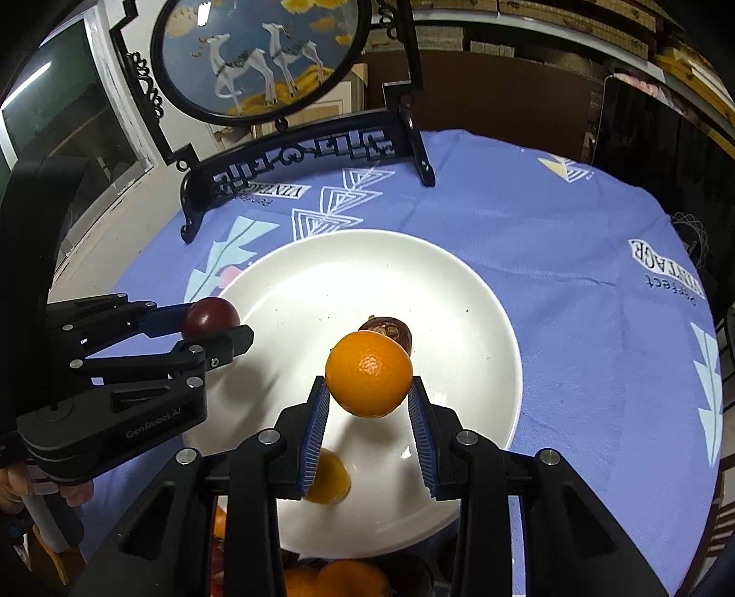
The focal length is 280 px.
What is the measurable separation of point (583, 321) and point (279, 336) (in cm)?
26.5

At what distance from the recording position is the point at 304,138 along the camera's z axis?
34.0 cm

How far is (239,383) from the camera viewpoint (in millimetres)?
210

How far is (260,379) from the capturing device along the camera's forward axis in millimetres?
211

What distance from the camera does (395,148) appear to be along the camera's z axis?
0.370 meters

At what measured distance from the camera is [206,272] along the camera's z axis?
12.27 inches

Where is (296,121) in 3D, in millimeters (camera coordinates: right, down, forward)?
(-327, -852, 1026)

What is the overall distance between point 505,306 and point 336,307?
0.474 ft

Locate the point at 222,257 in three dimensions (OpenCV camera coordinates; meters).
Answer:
(-0.186, -0.069, 0.320)

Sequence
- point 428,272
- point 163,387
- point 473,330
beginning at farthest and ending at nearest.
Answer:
point 428,272 > point 473,330 > point 163,387

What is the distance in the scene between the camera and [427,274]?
9.03 inches

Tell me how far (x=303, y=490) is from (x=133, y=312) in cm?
14.4

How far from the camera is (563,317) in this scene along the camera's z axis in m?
0.202

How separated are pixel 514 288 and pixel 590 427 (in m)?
0.138

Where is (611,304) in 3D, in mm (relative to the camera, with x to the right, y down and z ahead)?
(229, -8, 194)

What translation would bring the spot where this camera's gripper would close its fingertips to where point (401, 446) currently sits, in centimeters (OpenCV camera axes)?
(2.0, 5.1, 4.1)

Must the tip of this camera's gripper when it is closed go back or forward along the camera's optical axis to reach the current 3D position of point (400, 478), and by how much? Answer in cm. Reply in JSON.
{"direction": "forward", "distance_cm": 2.8}

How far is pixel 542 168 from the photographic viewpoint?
33.8cm

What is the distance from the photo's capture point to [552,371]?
0.181 meters

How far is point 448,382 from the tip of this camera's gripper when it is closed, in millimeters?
81

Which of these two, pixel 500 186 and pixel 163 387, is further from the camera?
pixel 500 186

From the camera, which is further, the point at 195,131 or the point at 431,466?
the point at 195,131

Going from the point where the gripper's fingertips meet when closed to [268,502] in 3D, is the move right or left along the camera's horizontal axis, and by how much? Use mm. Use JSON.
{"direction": "left", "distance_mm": 24}

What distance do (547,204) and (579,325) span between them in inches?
7.09

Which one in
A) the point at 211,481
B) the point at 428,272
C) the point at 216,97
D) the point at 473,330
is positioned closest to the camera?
the point at 211,481

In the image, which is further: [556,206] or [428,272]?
[556,206]

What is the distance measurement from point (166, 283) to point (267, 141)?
248 millimetres
